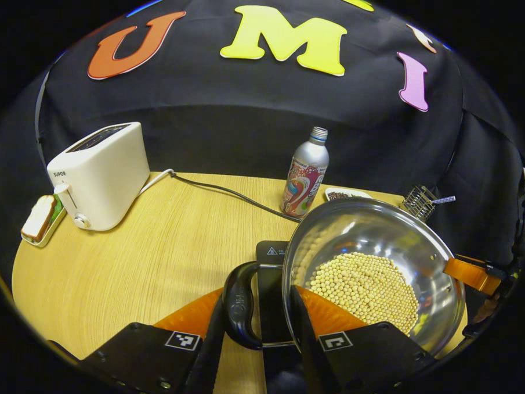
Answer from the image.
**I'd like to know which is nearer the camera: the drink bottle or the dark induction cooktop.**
The dark induction cooktop.

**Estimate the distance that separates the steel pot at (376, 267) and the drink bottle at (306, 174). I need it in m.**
About 0.188 m.

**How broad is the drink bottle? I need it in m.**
About 0.056 m.

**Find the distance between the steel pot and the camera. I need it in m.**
About 0.215 m.

